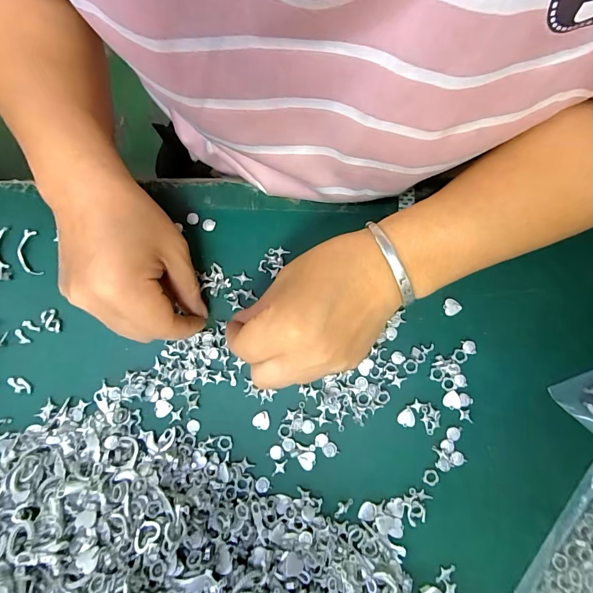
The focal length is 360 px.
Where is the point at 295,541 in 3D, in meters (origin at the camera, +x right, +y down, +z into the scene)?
(0.001, 0.162, 0.255)

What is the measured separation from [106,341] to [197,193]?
0.131 meters

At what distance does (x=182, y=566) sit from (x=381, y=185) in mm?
274

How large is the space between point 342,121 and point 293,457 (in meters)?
0.223

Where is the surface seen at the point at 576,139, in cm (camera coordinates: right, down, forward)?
(14.6, -8.2, 17.9)

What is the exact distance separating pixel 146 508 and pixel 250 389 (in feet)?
0.314

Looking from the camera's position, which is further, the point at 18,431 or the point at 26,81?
the point at 18,431

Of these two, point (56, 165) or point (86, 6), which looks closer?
point (86, 6)

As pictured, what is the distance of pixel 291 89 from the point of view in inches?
7.46

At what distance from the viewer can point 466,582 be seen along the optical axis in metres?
0.253

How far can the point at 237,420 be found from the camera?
0.886ft

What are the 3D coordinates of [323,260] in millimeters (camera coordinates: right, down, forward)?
(16, -21, 203)

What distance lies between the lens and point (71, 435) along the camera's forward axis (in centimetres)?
26.4

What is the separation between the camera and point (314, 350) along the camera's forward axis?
0.638 ft

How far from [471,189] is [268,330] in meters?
0.137

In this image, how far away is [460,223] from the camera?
192 mm

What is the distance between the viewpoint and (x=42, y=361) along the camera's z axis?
0.279 metres

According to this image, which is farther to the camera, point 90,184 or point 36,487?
point 36,487

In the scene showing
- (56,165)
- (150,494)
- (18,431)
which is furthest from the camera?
(18,431)

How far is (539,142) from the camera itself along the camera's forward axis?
18.9 centimetres

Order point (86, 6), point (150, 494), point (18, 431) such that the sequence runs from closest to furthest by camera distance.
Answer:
point (86, 6)
point (150, 494)
point (18, 431)

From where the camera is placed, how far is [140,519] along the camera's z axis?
24.3cm

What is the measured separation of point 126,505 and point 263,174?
0.236m
